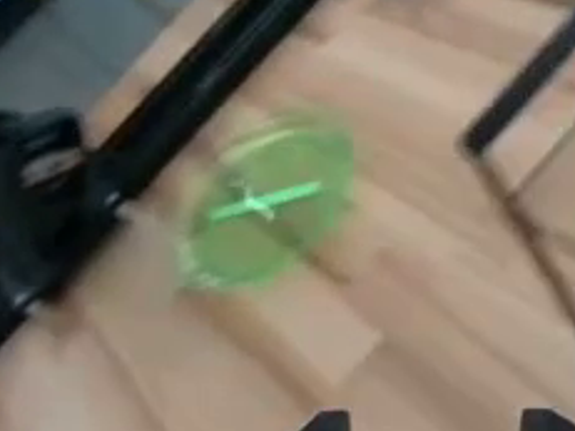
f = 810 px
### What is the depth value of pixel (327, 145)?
58.4 cm.

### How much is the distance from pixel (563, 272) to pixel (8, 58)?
337.2 cm.

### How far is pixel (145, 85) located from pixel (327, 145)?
26.6 cm.

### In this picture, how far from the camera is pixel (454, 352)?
41.6 cm.

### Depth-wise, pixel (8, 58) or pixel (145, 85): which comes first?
Pixel (145, 85).

